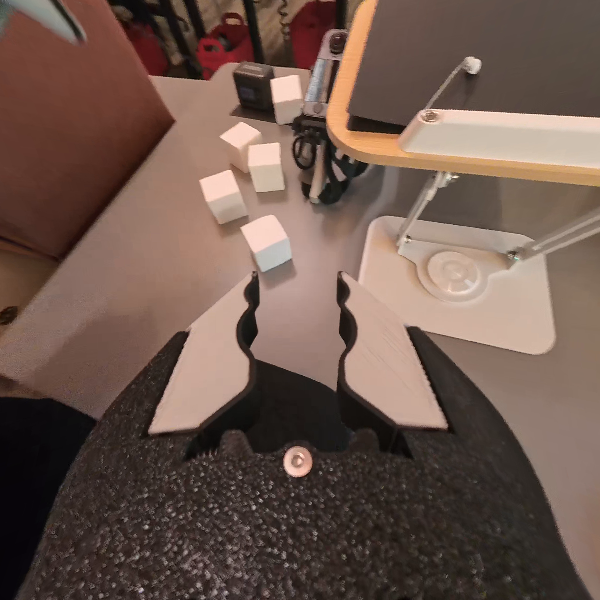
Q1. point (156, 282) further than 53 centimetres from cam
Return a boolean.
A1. false

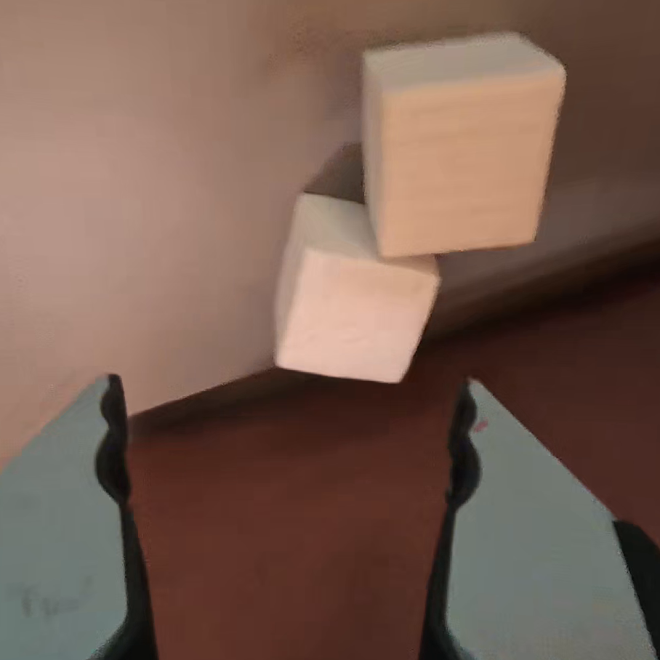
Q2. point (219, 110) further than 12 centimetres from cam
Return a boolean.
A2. true

